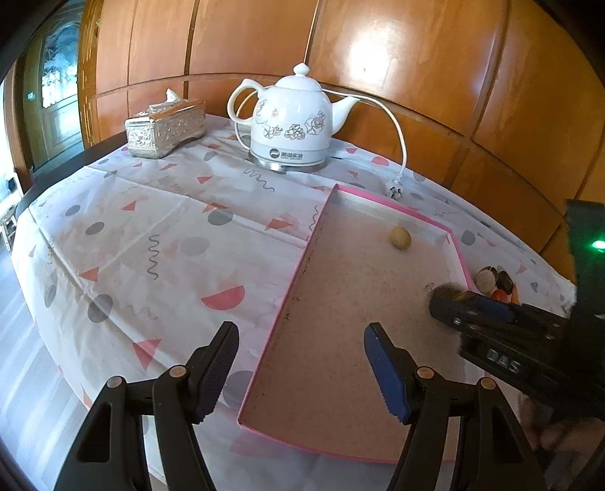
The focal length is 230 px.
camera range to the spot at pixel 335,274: 22 centimetres
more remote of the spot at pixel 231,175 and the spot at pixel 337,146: the spot at pixel 337,146
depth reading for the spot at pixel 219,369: 8 centimetres
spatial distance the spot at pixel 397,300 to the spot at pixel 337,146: 38 centimetres
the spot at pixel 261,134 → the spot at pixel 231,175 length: 9 centimetres
